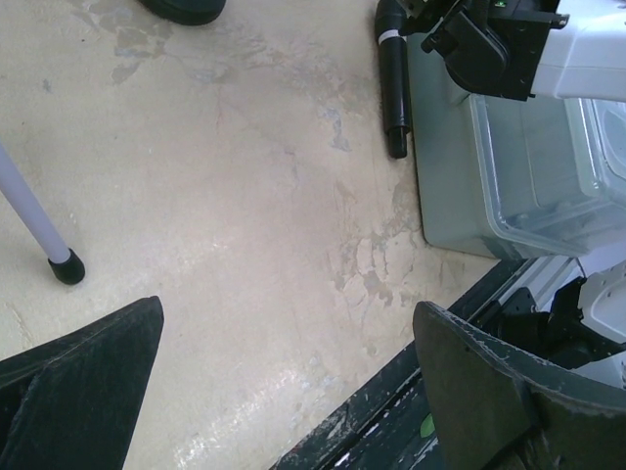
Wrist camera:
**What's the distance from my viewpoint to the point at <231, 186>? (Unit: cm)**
41.0 cm

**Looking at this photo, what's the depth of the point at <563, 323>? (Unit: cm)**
47.8 cm

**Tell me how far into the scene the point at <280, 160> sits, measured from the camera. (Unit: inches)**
17.7 in

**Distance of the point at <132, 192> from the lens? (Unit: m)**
0.354 m

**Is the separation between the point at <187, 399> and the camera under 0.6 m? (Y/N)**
Y

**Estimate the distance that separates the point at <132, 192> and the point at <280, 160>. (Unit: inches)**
6.2 in

